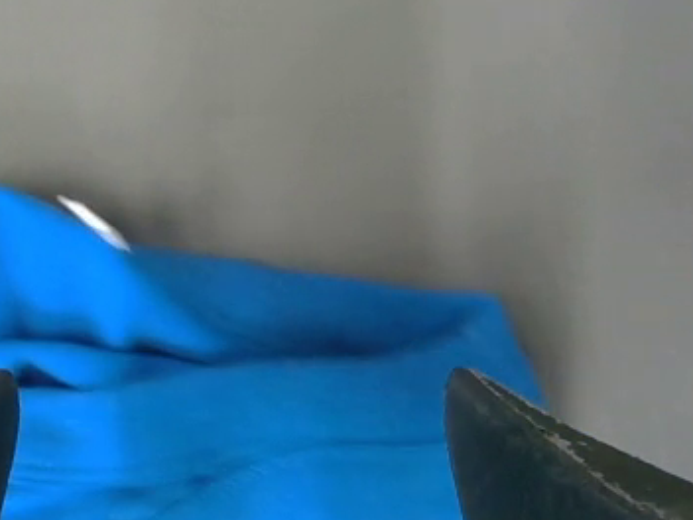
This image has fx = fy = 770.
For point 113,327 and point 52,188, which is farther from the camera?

point 52,188

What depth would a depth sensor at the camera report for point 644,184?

179 millimeters

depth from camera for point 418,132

189 millimeters

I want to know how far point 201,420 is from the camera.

178 millimeters

